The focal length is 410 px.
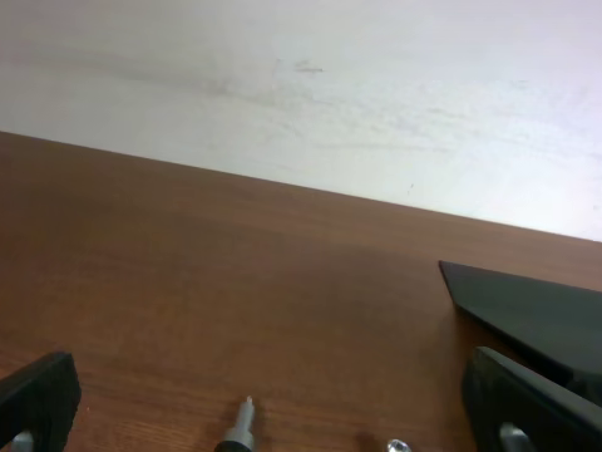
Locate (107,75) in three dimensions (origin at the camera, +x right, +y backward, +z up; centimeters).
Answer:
(-28.0, -56.7, 21.6)

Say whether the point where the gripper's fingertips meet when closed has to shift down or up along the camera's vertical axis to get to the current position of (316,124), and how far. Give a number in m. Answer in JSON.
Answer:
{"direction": "up", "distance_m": 0.179}

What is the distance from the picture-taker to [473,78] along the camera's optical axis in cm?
55.0

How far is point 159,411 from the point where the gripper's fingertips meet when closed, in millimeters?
210

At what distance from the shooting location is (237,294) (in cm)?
38.5

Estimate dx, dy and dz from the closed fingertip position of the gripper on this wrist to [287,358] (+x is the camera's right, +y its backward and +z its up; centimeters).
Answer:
(-0.3, -23.3, -7.3)

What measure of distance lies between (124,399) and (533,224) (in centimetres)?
62.1

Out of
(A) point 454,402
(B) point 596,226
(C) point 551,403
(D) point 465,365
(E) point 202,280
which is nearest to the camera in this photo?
(C) point 551,403

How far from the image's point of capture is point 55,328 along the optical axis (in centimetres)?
30.4

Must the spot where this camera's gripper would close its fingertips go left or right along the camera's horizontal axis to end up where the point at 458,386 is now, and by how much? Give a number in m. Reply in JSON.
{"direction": "right", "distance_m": 0.135}

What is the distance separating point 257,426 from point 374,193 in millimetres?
433

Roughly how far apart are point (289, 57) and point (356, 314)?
0.354m

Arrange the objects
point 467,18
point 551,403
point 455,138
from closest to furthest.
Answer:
point 551,403, point 467,18, point 455,138

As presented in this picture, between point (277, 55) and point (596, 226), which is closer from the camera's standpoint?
point (277, 55)

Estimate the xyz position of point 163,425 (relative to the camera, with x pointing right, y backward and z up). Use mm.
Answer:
(-89, -257, -129)

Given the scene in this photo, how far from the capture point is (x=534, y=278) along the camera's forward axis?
52.1 centimetres

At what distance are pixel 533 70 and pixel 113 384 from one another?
1.950 feet

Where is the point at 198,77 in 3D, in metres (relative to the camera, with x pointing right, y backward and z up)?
(-0.144, -0.563, 0.209)

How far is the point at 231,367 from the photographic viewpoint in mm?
309

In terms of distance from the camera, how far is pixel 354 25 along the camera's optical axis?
0.526 meters

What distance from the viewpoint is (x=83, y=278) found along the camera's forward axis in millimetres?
361

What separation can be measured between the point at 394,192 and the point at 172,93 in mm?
361

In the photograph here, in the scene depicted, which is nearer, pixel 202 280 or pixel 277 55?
pixel 202 280

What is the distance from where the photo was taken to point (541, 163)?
0.600 metres

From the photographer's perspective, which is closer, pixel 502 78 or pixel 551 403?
pixel 551 403

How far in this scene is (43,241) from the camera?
0.395 metres

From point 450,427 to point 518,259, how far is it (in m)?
0.329
